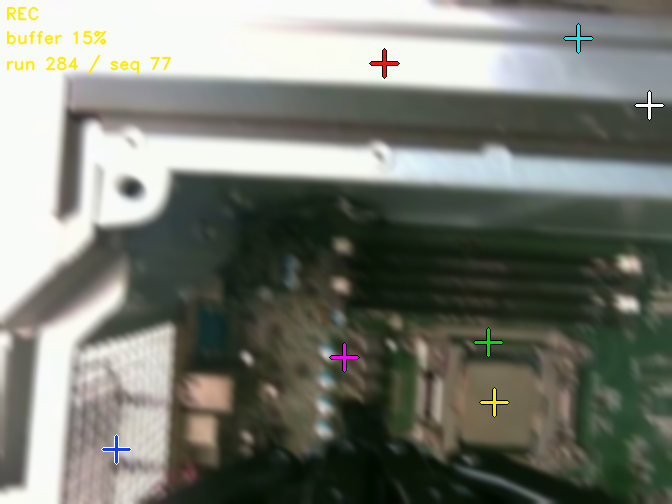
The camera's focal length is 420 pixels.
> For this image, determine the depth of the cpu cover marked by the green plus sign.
226 mm
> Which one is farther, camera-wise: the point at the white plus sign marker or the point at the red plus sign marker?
the point at the red plus sign marker
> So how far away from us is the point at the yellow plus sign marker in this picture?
218 mm
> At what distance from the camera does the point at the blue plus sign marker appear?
148 mm
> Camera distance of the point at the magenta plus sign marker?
229 mm
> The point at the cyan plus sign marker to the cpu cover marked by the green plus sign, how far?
197 mm
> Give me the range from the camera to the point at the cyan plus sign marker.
256 mm
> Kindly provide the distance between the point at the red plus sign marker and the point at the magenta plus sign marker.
180 mm
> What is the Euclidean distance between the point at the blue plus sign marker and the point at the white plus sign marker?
184 mm
